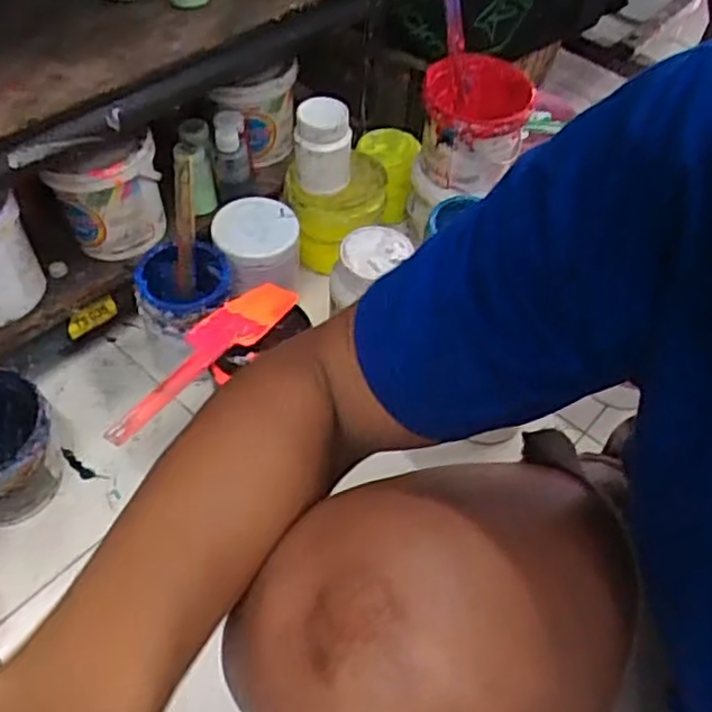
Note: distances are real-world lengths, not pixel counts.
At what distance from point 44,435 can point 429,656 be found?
55.5 cm

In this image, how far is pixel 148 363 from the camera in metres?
0.91

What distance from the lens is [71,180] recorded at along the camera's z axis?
30.72 inches

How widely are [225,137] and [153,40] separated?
0.17m

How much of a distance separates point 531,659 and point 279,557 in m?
0.11

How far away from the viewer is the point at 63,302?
839mm

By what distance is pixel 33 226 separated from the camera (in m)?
0.82

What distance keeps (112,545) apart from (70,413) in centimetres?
61.1

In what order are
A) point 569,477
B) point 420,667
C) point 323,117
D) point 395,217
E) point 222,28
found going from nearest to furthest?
point 420,667, point 569,477, point 222,28, point 323,117, point 395,217

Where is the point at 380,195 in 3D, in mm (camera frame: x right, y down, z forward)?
(30, -200, 930)

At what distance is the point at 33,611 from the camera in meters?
0.72

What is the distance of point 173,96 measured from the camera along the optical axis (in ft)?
2.45

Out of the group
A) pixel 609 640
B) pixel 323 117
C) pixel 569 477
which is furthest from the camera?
pixel 323 117

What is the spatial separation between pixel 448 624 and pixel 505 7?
35.26 inches

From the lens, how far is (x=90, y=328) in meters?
0.87

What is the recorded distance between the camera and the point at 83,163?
2.524 ft

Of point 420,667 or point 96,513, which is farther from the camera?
point 96,513

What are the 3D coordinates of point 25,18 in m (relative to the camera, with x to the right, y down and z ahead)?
(-0.348, -0.355, 0.783)

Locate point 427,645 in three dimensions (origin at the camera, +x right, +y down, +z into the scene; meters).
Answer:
(0.025, 0.103, 0.265)

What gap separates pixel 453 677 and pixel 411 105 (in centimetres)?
97.3

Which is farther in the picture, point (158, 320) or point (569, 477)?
point (158, 320)

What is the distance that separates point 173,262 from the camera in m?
0.84

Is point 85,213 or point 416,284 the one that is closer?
point 416,284
